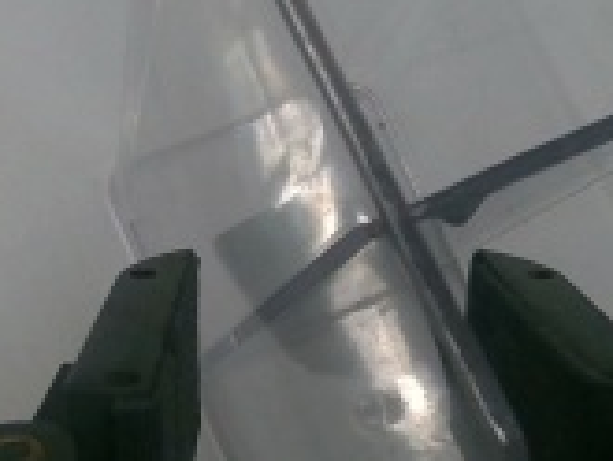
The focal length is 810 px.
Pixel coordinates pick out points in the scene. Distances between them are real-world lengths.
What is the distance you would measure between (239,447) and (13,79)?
8.4 centimetres

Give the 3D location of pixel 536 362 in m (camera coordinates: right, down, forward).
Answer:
(0.022, 0.013, 0.081)

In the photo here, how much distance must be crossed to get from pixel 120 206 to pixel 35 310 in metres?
0.025

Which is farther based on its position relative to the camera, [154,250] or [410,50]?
[410,50]

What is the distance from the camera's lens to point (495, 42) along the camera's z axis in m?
0.192

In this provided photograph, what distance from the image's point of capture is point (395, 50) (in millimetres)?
184

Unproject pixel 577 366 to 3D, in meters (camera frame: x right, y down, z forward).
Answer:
(0.024, 0.012, 0.074)

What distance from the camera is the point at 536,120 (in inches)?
7.46

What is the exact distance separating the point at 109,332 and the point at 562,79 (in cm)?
14.7

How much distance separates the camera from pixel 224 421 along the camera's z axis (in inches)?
5.14

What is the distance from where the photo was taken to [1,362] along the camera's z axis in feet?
0.459

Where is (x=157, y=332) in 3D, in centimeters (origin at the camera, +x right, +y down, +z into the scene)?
(-1.5, 1.0, 7.9)

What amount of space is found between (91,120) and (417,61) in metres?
0.074

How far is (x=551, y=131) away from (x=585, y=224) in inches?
0.89

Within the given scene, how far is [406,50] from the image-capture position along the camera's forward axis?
0.185 meters

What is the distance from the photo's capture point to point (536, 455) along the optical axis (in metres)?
0.080

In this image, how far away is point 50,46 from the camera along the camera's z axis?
15.9 cm

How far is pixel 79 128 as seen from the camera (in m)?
0.156

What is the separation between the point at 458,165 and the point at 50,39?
0.090m
